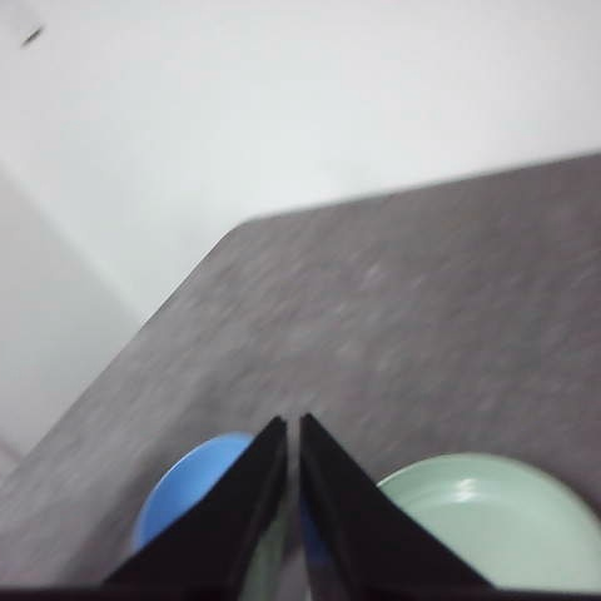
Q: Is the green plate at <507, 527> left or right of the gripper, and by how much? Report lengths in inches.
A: Right 5.8 inches.
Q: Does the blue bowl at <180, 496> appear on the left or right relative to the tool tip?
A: Left.
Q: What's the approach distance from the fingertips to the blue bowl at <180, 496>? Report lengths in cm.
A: 32.2 centimetres.
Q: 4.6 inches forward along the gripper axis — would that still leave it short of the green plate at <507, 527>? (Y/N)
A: Y.
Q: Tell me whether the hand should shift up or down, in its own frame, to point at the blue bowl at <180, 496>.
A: Down.
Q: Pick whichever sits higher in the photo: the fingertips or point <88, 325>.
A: Point <88, 325>.
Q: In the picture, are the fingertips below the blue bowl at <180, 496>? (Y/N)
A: N.
